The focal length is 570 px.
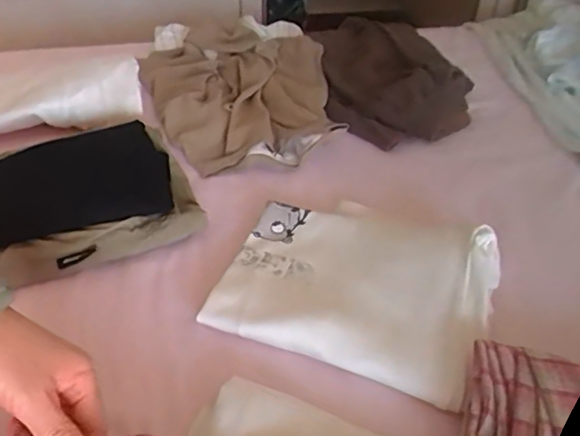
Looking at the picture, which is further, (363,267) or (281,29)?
(281,29)

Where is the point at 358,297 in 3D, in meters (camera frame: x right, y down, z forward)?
(0.060, 0.069, 0.501)

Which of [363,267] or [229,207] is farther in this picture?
[229,207]

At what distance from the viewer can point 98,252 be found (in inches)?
20.90

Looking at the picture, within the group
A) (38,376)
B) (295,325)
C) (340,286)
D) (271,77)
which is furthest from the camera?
(271,77)

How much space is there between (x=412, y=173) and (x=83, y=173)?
36.6 cm

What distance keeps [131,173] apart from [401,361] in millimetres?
340

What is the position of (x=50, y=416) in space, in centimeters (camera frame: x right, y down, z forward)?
(-13.9, 11.5, 33.3)

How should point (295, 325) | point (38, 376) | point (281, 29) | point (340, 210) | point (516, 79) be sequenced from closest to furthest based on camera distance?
point (38, 376), point (295, 325), point (340, 210), point (516, 79), point (281, 29)

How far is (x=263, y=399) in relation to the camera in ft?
1.403

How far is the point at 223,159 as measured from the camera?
66.1cm

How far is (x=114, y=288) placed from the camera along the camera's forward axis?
0.526 m

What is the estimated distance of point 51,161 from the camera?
603 millimetres

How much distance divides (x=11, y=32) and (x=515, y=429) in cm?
121.7

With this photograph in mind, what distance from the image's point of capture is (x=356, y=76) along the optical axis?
0.787 metres

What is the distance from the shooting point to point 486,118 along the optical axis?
2.538 ft

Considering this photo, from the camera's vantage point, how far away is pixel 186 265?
1.808 ft

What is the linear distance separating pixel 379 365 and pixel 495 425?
95mm

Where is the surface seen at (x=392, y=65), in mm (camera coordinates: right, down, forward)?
(147, -218, 821)

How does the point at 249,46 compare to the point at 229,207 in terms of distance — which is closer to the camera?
the point at 229,207

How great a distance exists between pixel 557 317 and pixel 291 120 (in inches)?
14.91

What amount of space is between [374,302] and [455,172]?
259 mm

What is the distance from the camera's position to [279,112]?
0.712 meters
